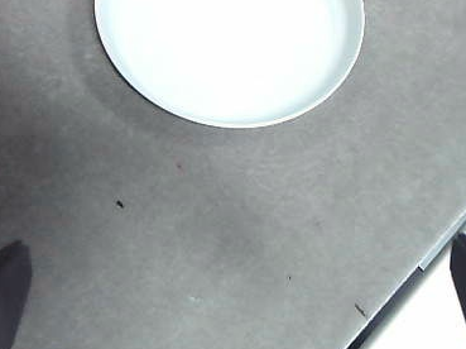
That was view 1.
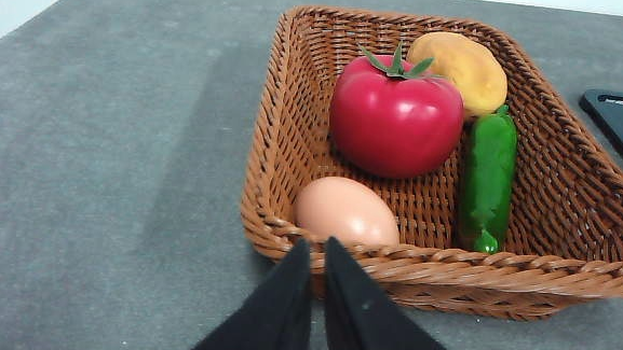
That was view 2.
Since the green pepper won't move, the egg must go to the right in the image to meet it.
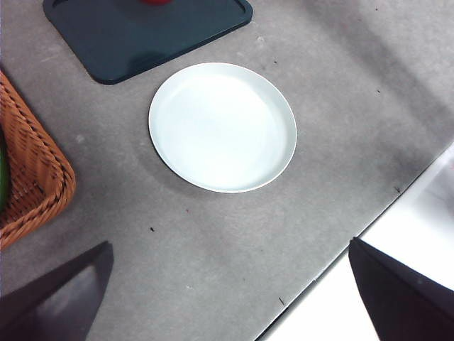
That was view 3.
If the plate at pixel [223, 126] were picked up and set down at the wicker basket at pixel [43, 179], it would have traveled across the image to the left.
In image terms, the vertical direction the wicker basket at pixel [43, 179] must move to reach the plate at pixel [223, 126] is up.
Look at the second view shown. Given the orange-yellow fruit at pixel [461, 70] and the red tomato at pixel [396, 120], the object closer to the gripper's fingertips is the red tomato.
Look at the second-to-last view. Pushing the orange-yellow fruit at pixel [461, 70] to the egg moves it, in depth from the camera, closer
